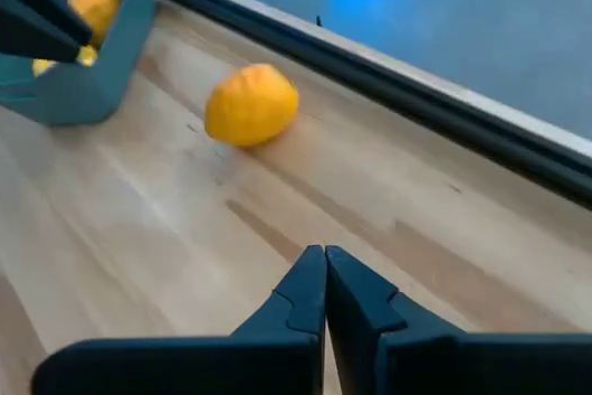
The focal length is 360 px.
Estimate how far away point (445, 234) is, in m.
0.23
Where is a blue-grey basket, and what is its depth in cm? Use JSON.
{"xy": [73, 95], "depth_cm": 33.6}
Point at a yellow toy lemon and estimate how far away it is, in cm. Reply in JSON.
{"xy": [251, 104], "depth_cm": 26.7}
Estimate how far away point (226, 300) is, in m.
0.26
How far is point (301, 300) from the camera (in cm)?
7.0
